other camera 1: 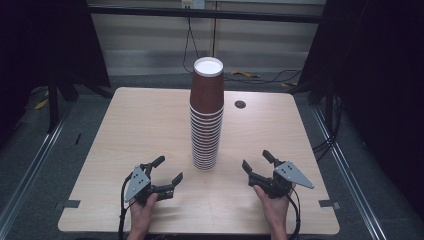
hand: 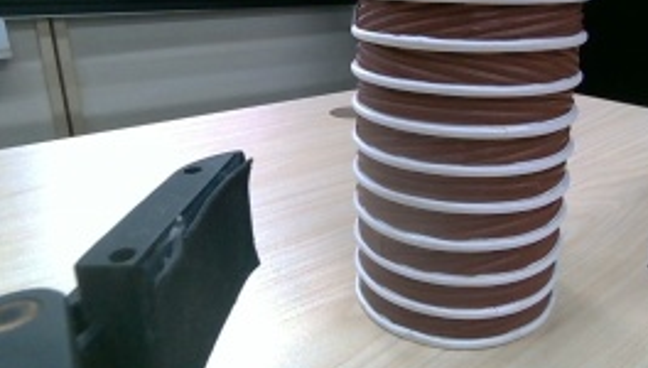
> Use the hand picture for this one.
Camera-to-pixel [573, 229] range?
Approx. 28.2 centimeters
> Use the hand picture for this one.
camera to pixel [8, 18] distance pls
Approx. 118.7 centimeters
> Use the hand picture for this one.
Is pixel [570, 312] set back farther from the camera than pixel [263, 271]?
Nope
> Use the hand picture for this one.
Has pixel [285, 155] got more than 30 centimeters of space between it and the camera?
Yep
